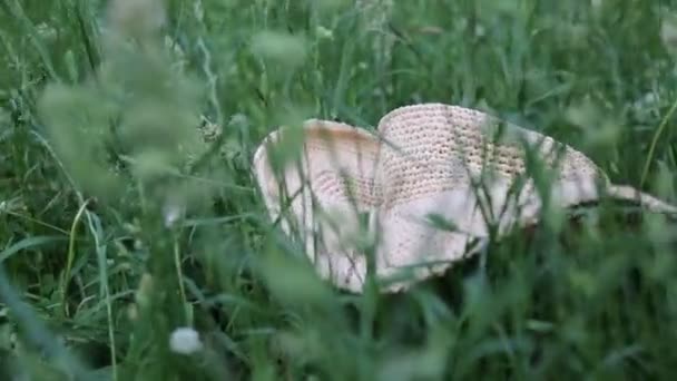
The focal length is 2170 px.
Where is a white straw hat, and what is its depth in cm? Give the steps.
Pixel: (418, 191)
Edge pixels: (267, 201), (675, 207)
Size in the image = √((675 − 267)² + (207 − 201)²) = 408 px
Actual size ≈ 35.0 cm
Distance = focal length × actual size ÷ size in the image = 2170 × 35.0 ÷ 408 = 186.2 cm
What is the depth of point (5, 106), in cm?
231.5
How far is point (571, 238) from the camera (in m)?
1.725
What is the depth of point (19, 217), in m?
2.154
